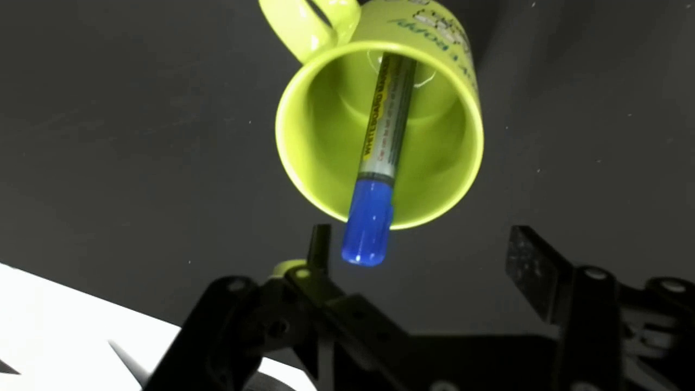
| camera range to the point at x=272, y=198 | 12.9 inches |
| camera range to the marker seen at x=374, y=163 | 7.2 inches |
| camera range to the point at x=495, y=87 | 9.4 inches |
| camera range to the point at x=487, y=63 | 9.1 inches |
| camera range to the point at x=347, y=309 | 3.7 inches |
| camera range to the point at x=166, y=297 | 17.7 inches |
